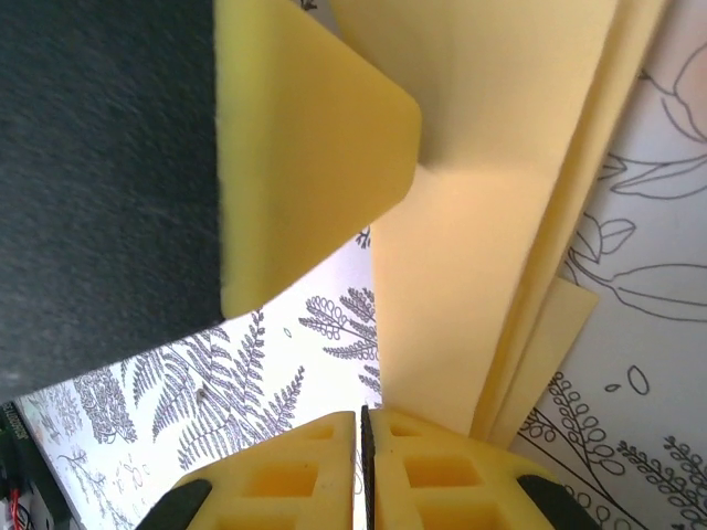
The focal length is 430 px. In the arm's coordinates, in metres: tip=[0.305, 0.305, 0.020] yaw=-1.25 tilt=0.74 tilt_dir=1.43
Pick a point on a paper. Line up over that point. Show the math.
Paper: pixel (497, 72)
Where the gripper would land: (384, 414)
Gap right in the picture ~ 0.029 m
Gap up in the picture ~ 0.068 m
Picture right, in the arm's axes = (cos(yaw), sin(yaw)) = (cos(-1.25), sin(-1.25)) = (0.315, -0.949)
Picture up, in the arm's axes = (-sin(yaw), cos(yaw)) = (0.949, 0.315)
Move = gap right * picture right + gap up * picture up = 0.029 * (0.315, -0.949) + 0.068 * (0.949, 0.315) = (0.074, -0.006) m
Target = tip + move = (0.305, 0.305) + (0.074, -0.006) = (0.379, 0.299) m
Distance to move = sqrt(0.074**2 + (-0.006)**2) = 0.074 m
Lined up already (within 0.02 m)? 0.074 >= 0.02, so no
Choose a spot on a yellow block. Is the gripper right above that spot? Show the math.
Yellow block: pixel (317, 131)
Where the gripper would land: (384, 414)
Gap right in the picture ~ 0.022 m, after correcting for the viewing angle (in raw pixels, the point is left of the landing spot)
Gap up in the picture ~ 0.056 m
Picture right, in the arm's axes = (cos(yaw), sin(yaw)) = (cos(-1.25), sin(-1.25)) = (0.315, -0.949)
Picture up, in the arm's axes = (-sin(yaw), cos(yaw)) = (0.949, 0.315)
Move = gap right * picture right + gap up * picture up = 0.022 * (0.315, -0.949) + 0.056 * (0.949, 0.315) = (0.060, -0.003) m
Target = tip + move = (0.305, 0.305) + (0.060, -0.003) = (0.365, 0.302) m
Distance to move = sqrt(0.060**2 + (-0.003)**2) = 0.060 m
Lined up (within 0.02 m)? 0.060 >= 0.02, so no
